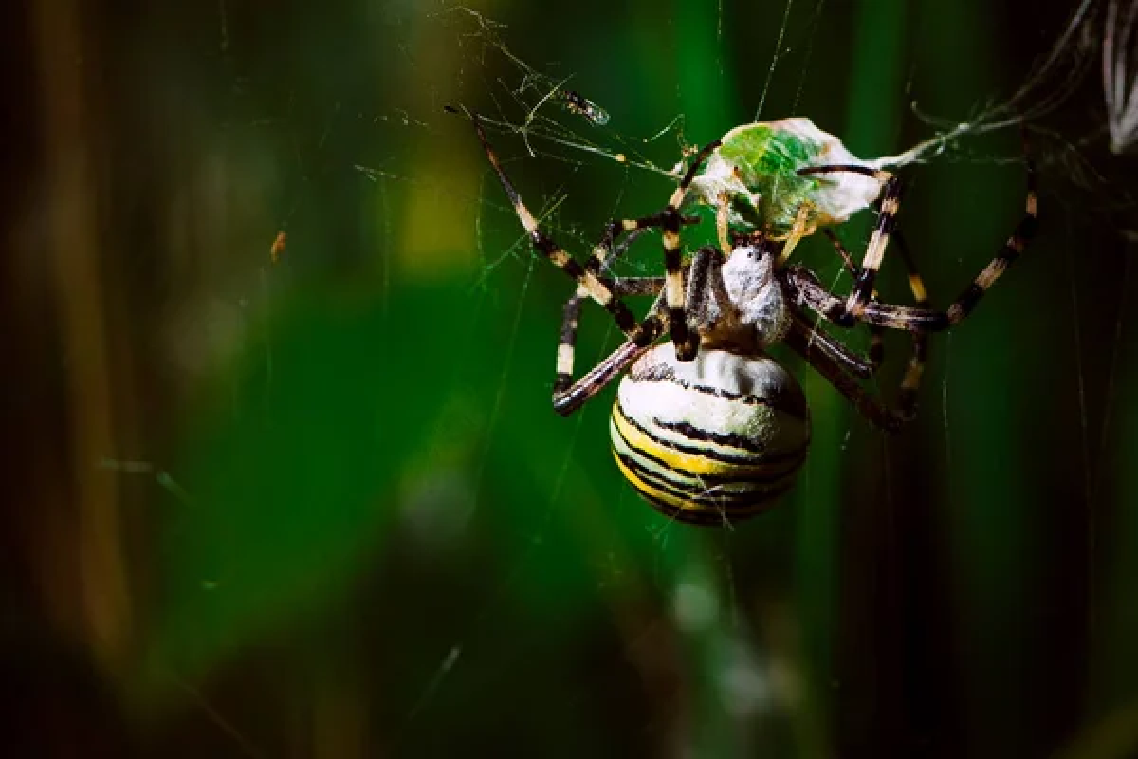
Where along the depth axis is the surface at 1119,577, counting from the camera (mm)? Estimated at 77 millimeters.
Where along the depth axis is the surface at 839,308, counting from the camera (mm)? Estimated at 65 millimeters.
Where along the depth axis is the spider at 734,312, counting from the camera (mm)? Estimated at 66 millimeters.
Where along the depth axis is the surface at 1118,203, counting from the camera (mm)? Estimated at 74 millimeters.
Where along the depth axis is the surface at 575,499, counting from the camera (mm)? Estimated at 88 millimeters.
